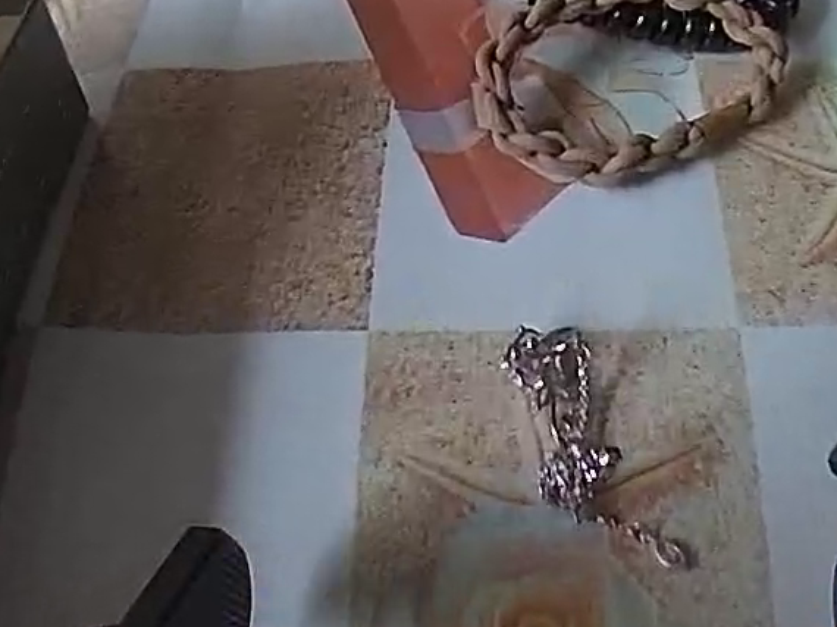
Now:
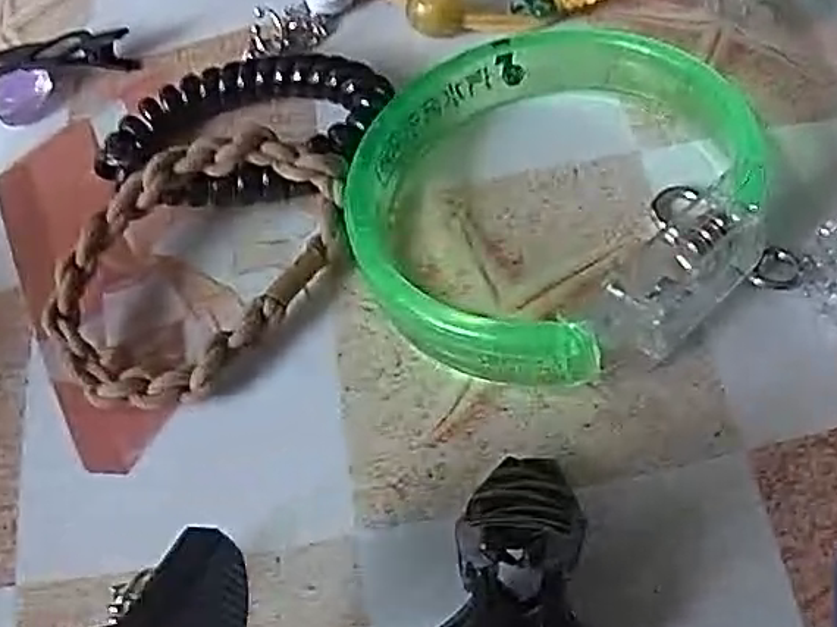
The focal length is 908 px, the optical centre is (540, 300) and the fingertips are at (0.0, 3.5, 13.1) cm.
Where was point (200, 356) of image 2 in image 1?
[619, 150]
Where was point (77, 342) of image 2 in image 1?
[512, 113]
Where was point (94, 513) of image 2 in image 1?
[462, 273]
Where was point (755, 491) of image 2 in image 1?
out of view
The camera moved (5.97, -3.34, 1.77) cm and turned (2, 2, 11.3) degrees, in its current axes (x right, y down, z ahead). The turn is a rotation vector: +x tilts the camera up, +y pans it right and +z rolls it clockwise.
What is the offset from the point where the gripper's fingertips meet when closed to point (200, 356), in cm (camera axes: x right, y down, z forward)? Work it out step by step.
Match in image 1: (619, 150)
Lens distortion: large, but it mostly cancels out here
With the camera's turn undone = (619, 150) rotated by (-2, -2, -11.3) degrees = (559, 173)
Parallax in x = 559 − 200 = 359 px
Pixels from centre = 559 − 540 = 19 px
Depth = (focal length × move right − pixels from centre × move ahead) / parallax = (908 × 5.97 − 19 × 1.77) / 359 = (5420.76 − 33.63) / 359 = 5387.13 / 359 = 15.0 cm
Right of the camera ≈ -5.9 cm
Down from the camera ≈ 1.0 cm
Offset = (right, down, depth) − fingertips = (-5.9, 1.0, 15.0) − (0.0, 3.5, 13.1) = (-5.9, -2.5, 1.9) cm
Between the fingers? no
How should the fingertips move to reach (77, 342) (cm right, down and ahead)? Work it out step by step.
Match in image 1: (512, 113)
Lens distortion: too large to triangulate
Depth by eye ≈ 15.0 cm
Right of the camera ≈ -8.4 cm
Down from the camera ≈ 0.8 cm
Offset = (right, down, depth) − fingertips = (-8.4, 0.8, 15.0) − (0.0, 3.5, 13.1) = (-8.4, -2.7, 1.9) cm
Between the fingers? no
